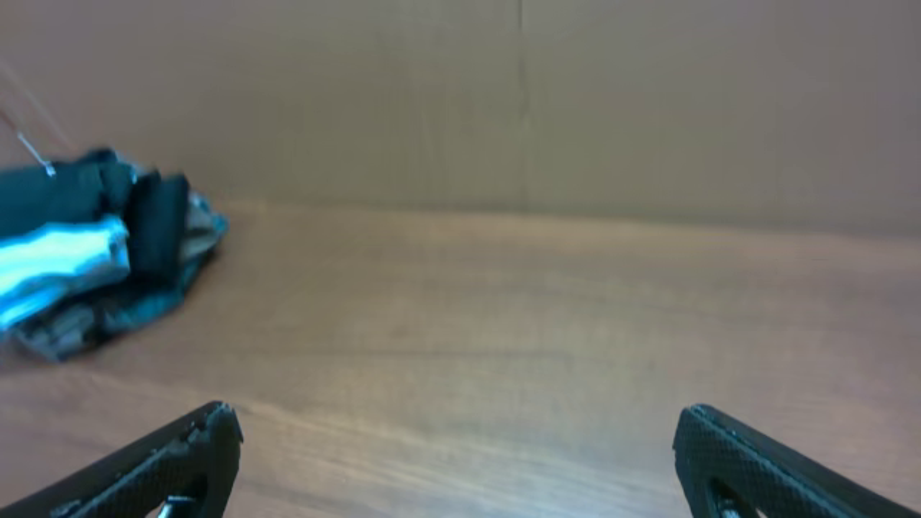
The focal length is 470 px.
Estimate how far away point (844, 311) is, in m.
0.495
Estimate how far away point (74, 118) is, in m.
0.786
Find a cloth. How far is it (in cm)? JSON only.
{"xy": [65, 259], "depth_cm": 48.3}
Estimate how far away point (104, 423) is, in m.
0.474
